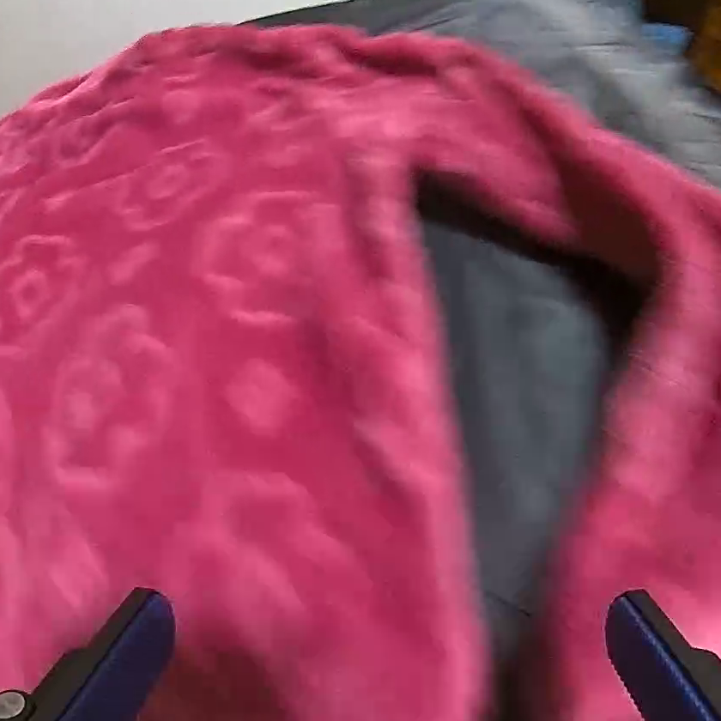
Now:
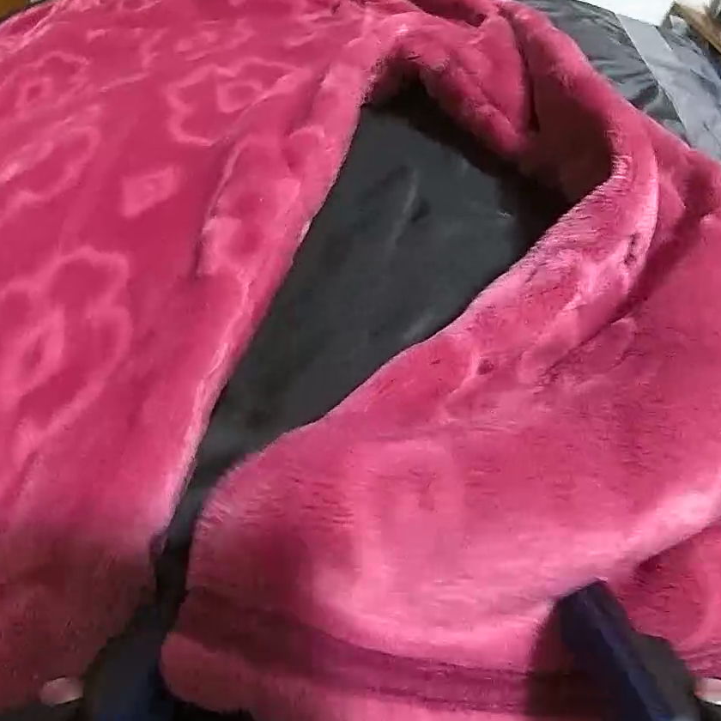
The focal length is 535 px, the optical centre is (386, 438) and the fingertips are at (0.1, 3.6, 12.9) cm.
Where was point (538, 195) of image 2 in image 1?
[585, 270]
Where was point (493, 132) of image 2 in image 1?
[527, 222]
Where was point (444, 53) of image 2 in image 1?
[455, 152]
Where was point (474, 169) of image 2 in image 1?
[510, 255]
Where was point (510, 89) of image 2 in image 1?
[535, 177]
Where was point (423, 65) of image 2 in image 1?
[439, 168]
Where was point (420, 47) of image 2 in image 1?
[428, 150]
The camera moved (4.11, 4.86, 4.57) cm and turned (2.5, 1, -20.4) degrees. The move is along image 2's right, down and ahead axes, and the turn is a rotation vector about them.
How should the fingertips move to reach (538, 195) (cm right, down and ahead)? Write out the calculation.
Same point in image 1: (585, 270)
Lens distortion: too large to triangulate
Depth by eye: about 21.4 cm
Right of the camera: about 6.8 cm
Down from the camera: about -10.9 cm
Offset = (right, down, depth) - fingertips = (6.8, -10.9, 21.4) - (0.1, 3.6, 12.9) = (6.7, -14.5, 8.5) cm
If I closed now, would that point be between the fingertips? no
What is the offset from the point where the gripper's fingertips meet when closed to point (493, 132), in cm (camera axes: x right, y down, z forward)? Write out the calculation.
Same point in image 1: (527, 222)
Lens distortion: too large to triangulate
Depth by eye: about 21.3 cm
Right of the camera: about 4.9 cm
Down from the camera: about -14.1 cm
Offset = (right, down, depth) - fingertips = (4.9, -14.1, 21.3) - (0.1, 3.6, 12.9) = (4.8, -17.7, 8.4) cm
If I closed now, would that point be between the fingertips? no
